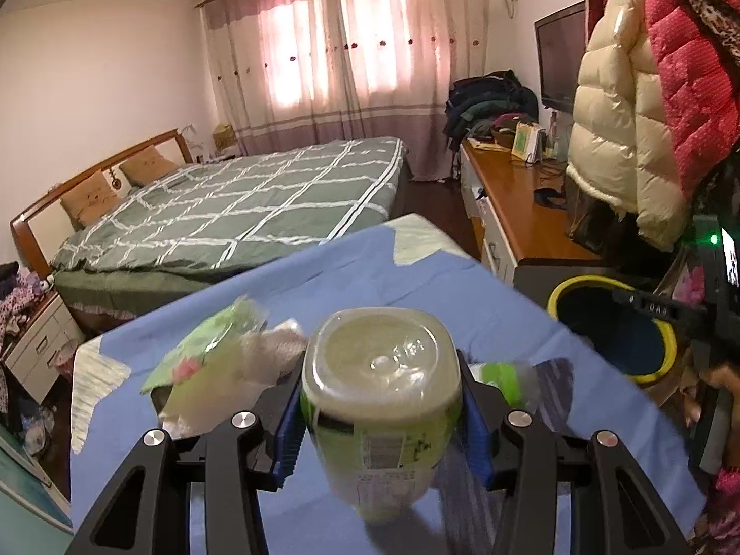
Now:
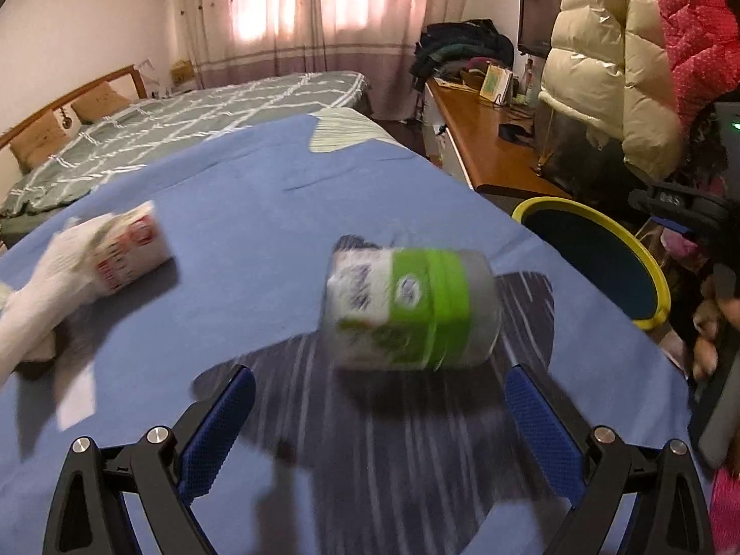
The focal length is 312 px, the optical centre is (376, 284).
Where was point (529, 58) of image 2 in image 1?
[553, 111]
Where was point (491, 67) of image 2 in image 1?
[520, 125]
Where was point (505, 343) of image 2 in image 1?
[542, 408]
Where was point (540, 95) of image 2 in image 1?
[568, 167]
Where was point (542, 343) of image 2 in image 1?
[565, 405]
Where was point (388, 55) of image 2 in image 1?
[421, 115]
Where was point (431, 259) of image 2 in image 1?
[501, 370]
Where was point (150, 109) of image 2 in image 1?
[198, 175]
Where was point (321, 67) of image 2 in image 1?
[358, 131]
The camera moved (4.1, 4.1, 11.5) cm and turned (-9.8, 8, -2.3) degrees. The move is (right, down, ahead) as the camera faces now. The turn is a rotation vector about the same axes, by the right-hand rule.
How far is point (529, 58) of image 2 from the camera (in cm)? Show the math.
Match in image 1: (553, 111)
Lens distortion: too large to triangulate
Depth ≈ 131.4 cm
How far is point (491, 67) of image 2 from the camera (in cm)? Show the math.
Match in image 1: (520, 125)
Lens distortion: too large to triangulate
Depth ≈ 131.3 cm
